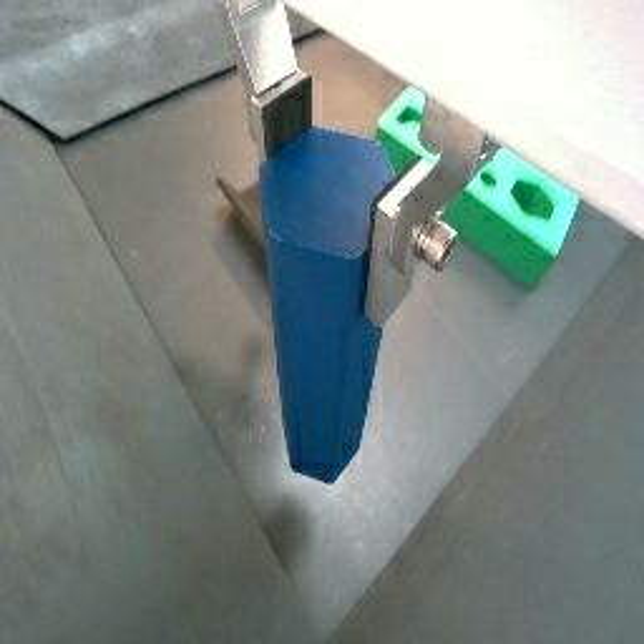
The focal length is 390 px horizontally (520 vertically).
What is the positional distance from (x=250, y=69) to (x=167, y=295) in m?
0.306

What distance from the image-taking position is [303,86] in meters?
0.136

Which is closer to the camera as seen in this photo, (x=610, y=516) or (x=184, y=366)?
(x=610, y=516)

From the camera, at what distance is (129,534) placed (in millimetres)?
233

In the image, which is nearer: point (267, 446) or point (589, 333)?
point (267, 446)

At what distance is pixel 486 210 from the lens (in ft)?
1.434

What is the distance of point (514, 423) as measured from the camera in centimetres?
35.5

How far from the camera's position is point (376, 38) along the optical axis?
0.286ft

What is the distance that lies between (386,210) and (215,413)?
0.286m

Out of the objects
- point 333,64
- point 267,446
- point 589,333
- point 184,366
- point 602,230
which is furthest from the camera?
point 333,64

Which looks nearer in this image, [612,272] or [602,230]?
[612,272]

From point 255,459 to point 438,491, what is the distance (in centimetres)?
16.2

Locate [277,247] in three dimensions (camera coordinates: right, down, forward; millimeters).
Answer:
(-11, -17, 119)

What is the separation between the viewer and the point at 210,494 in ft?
0.961

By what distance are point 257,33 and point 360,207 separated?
0.053 metres

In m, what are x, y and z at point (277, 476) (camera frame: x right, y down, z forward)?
(-0.031, 0.099, 0.335)

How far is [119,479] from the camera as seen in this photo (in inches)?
9.86

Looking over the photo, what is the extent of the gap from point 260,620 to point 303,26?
621 mm

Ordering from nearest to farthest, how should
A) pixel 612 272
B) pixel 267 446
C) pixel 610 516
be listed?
pixel 610 516 < pixel 267 446 < pixel 612 272

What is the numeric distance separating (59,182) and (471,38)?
46.5cm

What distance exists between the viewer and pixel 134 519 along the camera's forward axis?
24.0 centimetres

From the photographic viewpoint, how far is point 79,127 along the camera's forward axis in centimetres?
47.9

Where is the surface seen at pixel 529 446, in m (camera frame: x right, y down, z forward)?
(0.181, 0.079, 0.328)
